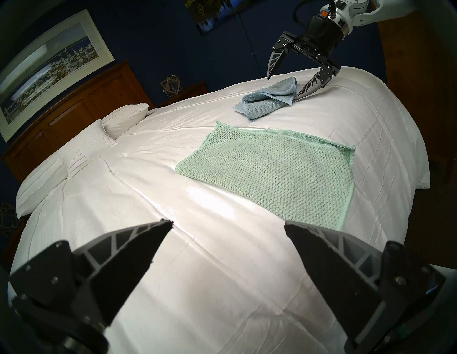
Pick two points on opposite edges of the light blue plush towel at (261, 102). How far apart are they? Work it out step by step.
True size: about 14.3 cm
Edge pixels: (238, 112), (296, 89)
Apparent size = sqrt((296 - 238)^2 + (112 - 89)^2) = 62 px
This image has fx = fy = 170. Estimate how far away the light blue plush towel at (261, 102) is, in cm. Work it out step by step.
Depth = focal length * true size / apparent size = 170 * 14.3 / 62 = 39.2 cm
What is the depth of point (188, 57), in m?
1.719
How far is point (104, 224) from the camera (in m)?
0.290
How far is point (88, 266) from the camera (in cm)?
5.6
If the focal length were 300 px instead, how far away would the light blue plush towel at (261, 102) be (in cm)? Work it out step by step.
Depth = focal length * true size / apparent size = 300 * 14.3 / 62 = 69.2 cm
